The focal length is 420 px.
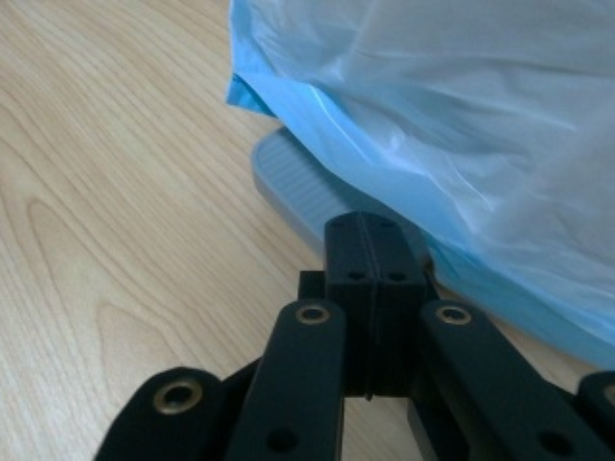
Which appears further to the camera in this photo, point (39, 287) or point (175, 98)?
point (175, 98)

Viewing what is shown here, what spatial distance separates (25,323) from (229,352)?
0.07 m

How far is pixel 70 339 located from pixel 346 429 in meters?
0.09

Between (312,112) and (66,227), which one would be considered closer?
(312,112)

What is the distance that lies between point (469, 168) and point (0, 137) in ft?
0.64

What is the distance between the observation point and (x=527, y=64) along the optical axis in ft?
0.22

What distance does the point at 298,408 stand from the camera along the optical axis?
0.05 metres

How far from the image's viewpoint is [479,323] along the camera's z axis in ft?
0.22

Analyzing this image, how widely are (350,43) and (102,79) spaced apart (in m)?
0.16

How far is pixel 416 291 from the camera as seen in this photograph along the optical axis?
0.08 metres

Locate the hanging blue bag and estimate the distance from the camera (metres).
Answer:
(504, 123), 0.078 metres

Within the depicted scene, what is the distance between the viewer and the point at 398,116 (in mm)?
108

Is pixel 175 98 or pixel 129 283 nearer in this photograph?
pixel 129 283

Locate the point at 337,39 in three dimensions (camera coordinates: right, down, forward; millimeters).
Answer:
(7, -48, 103)

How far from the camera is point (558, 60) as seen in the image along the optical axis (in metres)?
0.07

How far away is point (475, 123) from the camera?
8.4 cm

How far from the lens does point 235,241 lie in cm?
15.7

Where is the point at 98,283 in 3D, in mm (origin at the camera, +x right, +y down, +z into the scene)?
(-73, 19, 148)

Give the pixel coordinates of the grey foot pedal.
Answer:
(298,189)
